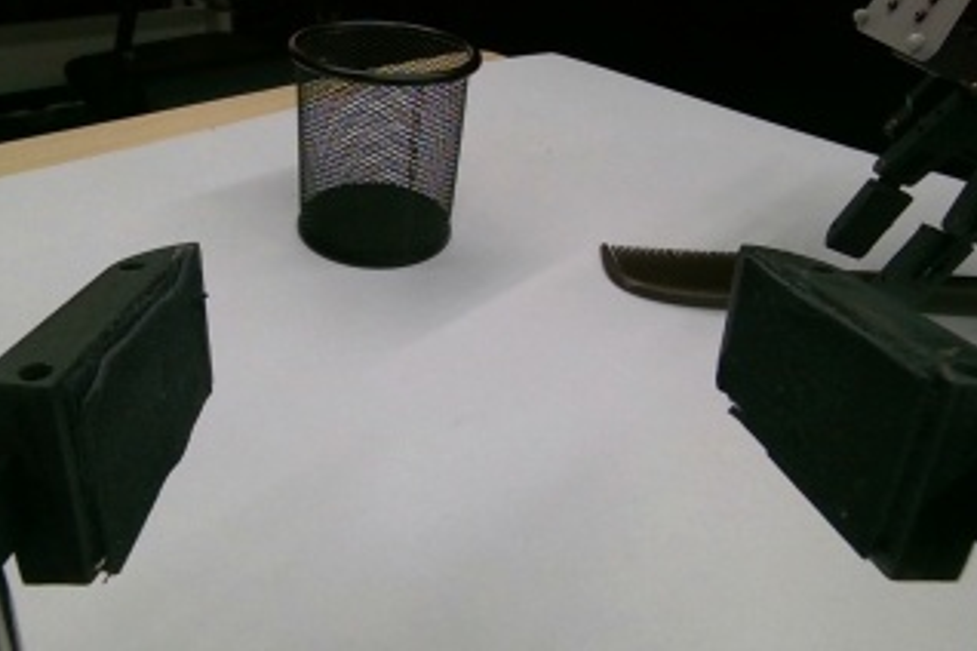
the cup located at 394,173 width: 8cm
